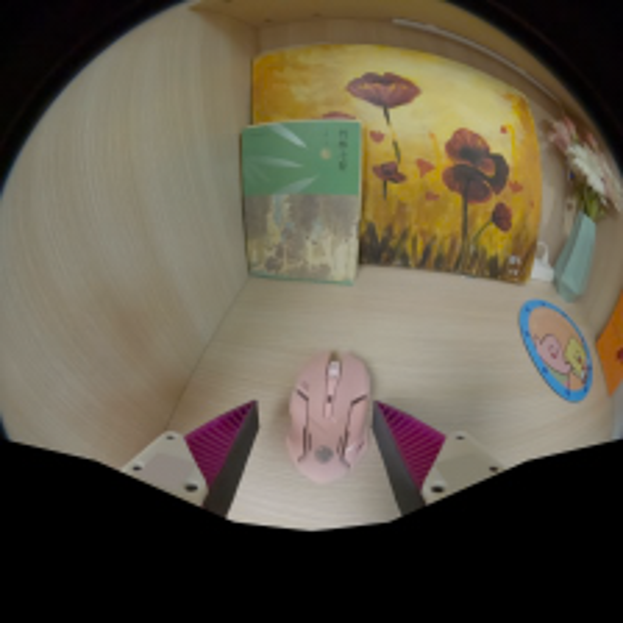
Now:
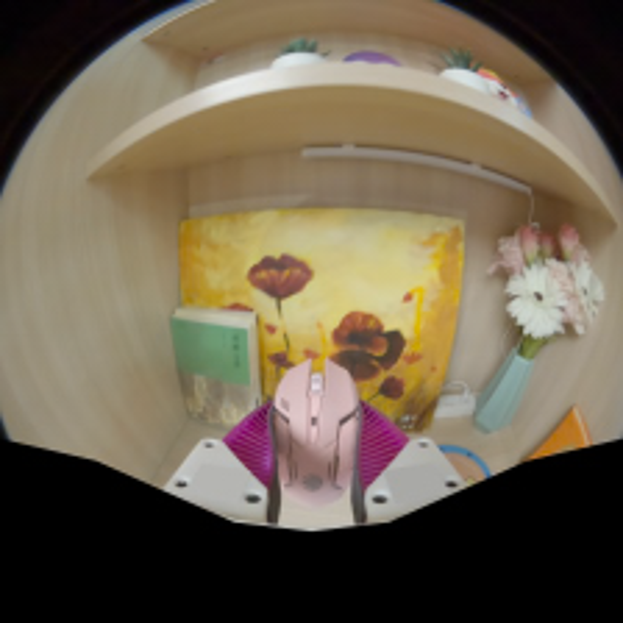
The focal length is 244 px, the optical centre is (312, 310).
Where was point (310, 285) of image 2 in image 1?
[418, 99]
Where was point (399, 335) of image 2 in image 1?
[502, 160]
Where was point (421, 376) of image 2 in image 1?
[523, 210]
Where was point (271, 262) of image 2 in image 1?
[374, 78]
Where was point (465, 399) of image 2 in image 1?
[546, 264]
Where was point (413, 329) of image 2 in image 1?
[512, 158]
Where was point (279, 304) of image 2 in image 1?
[387, 112]
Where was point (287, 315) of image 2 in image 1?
[396, 123]
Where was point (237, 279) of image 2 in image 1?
[334, 90]
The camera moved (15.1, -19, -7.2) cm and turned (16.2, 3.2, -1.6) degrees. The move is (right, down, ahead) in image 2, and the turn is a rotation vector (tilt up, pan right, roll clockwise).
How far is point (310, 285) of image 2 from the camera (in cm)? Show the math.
In image 1: (418, 99)
Lens distortion: too large to triangulate
Depth by eye ≈ 37.4 cm
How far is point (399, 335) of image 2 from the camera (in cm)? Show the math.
In image 1: (502, 160)
Lens distortion: too large to triangulate
Depth by eye ≈ 36.5 cm
